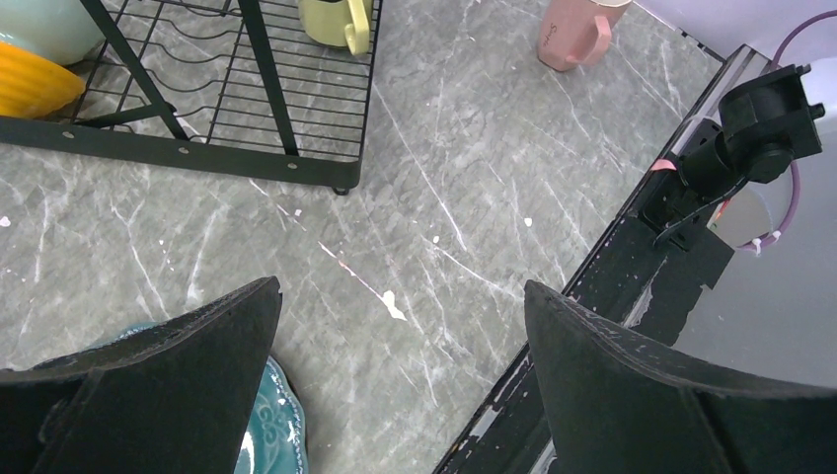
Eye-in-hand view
Setting something down next to the pale yellow mug but not between the pink handle and the pale yellow mug, which side of the pale yellow mug should it go, left or right?
Answer:
left
Poking the pink handle so it drifts away from the pale yellow mug: right or left side, as the camera sees it?
Answer:
left
If the photo were rotated a quarter turn clockwise, would the orange-yellow bowl near x=38, y=86 end up nearer the top or bottom?
Answer:
top
Would the orange-yellow bowl near x=38, y=86 have to move leftward in the picture to reach its centre?
Answer:
no
